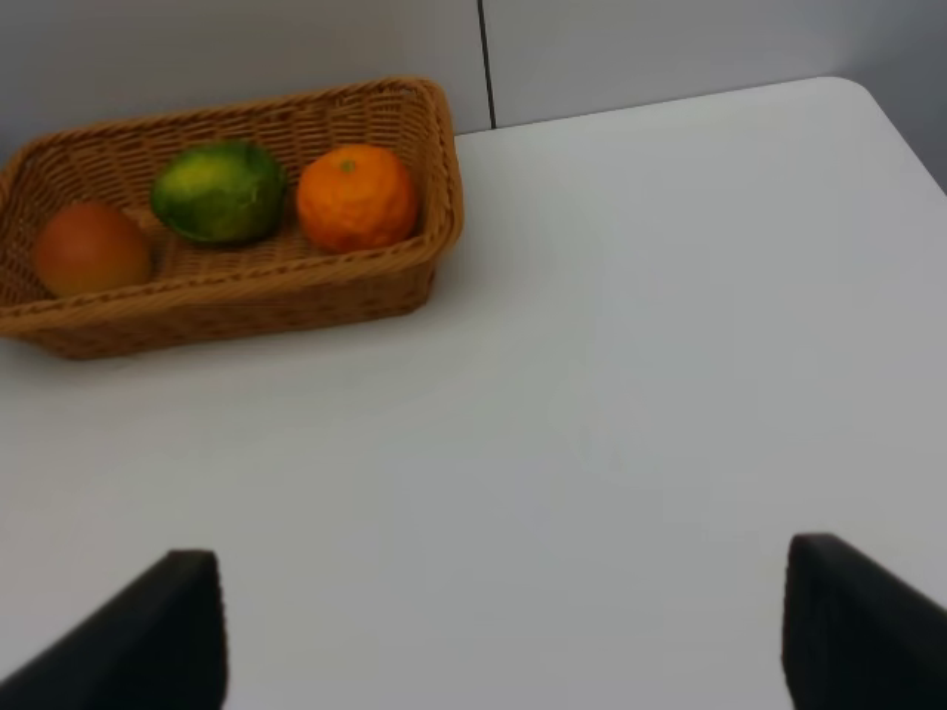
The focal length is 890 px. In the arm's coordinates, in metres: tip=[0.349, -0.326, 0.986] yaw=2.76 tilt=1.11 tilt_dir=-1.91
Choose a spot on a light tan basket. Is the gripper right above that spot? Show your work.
Light tan basket: pixel (221, 303)
Going straight down, the gripper lands: below the image
Gap right in the image ≈ -0.169 m
Gap up in the image ≈ 0.306 m
Image right, in the arm's axes = (cos(yaw), sin(yaw)) = (cos(2.76), sin(2.76)) = (-0.928, 0.372)
Image up, in the arm's axes = (-sin(yaw), cos(yaw)) = (-0.372, -0.928)
Move = gap right × image right + gap up × image up = -0.169 × (-0.928, 0.372) + 0.306 × (-0.372, -0.928) = (0.043, -0.347) m
Target = tip + move = (0.349, -0.326) + (0.043, -0.347) = (0.392, -0.673) m
Length of the move = √(0.043² + (-0.347)²) = 0.350 m
Lined up (within 0.02 m)? 0.350 ≥ 0.02, so no
